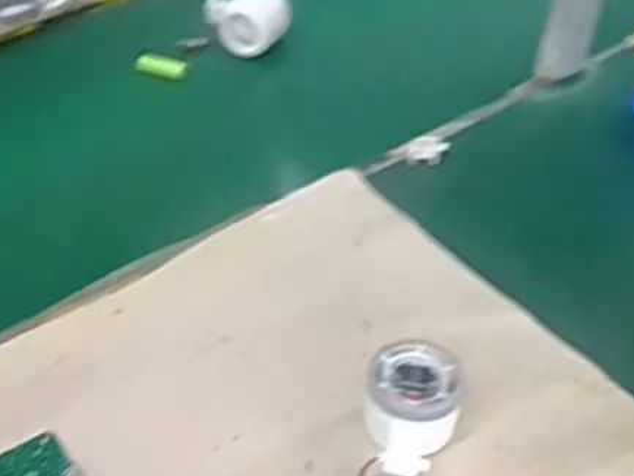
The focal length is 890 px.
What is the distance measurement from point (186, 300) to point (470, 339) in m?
0.213

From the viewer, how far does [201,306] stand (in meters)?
0.676

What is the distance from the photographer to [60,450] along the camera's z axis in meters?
0.556

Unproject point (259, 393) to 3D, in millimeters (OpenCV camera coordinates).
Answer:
(-41, 109, 612)

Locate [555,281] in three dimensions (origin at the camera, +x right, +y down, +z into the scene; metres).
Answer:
(0.188, 0.039, 0.748)

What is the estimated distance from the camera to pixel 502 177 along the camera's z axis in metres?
0.814

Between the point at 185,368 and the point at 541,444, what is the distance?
246 mm

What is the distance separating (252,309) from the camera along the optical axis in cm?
67.8

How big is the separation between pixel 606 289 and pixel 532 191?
0.112 meters

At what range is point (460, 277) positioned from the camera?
705 millimetres

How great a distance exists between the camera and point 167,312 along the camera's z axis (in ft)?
2.189

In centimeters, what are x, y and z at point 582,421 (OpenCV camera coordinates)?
(17.1, 12.2, 60.2)

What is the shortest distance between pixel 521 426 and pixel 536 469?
0.035 metres

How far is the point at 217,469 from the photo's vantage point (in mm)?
561

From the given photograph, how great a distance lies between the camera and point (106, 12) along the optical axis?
1.024 metres

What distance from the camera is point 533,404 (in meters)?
0.614
